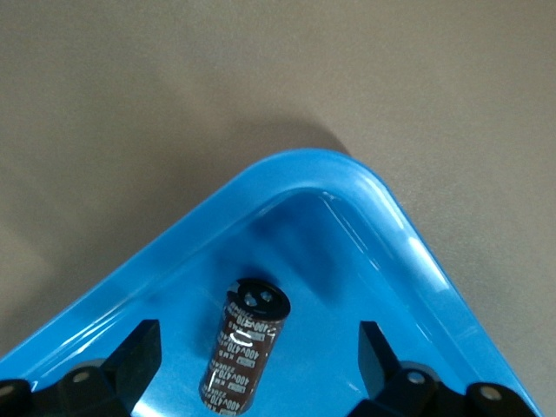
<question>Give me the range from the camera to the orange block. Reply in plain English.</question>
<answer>I don't see any orange block in this image.</answer>
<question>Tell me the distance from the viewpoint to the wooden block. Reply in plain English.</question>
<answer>There isn't a wooden block in this view.</answer>
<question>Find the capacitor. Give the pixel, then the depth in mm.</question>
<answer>column 245, row 343, 144 mm</answer>
